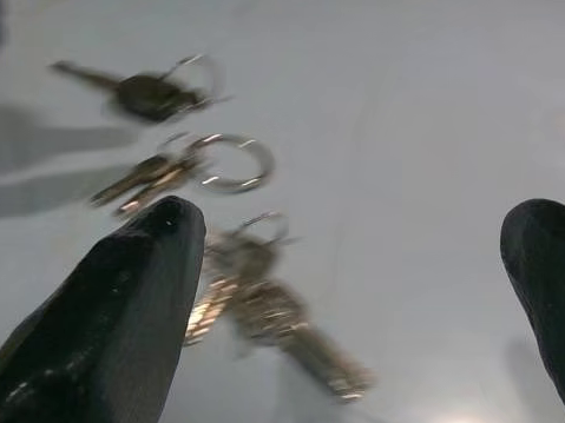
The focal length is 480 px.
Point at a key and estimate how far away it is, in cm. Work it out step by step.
Location: (270, 315)
Opposite edges: (244, 289), (354, 399)
Size in pixels = √((354 − 244)² + (399 − 289)²) = 156 px
Real size ≈ 5.6 cm
Depth = focal length × real size ÷ size in pixels = 480 × 5.6 ÷ 156 = 17.2 cm
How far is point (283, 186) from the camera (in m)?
0.23
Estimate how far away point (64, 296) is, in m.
0.07
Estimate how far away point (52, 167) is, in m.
0.21
